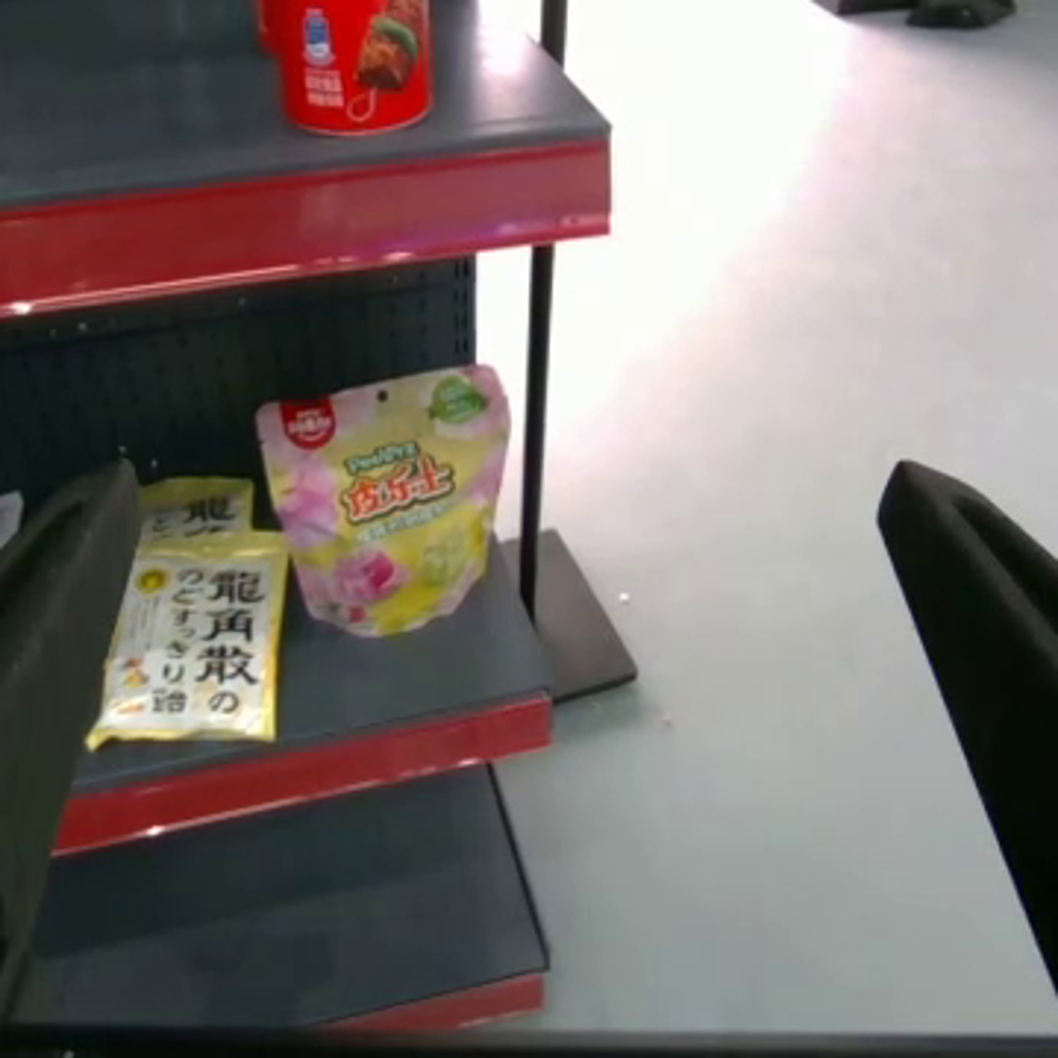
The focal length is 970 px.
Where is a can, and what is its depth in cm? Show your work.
Position in the image: (354, 42)
Endpoints: (280, 67), (430, 67)
Span in pixels = 430 − 280 = 150 px
Actual span ≈ 6.2 cm
Depth = focal length × actual span ÷ span in pixels = 970 × 6.2 ÷ 150 = 40.1 cm
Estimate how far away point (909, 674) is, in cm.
141.7
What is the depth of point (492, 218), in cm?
41.4
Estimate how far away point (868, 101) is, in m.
2.78
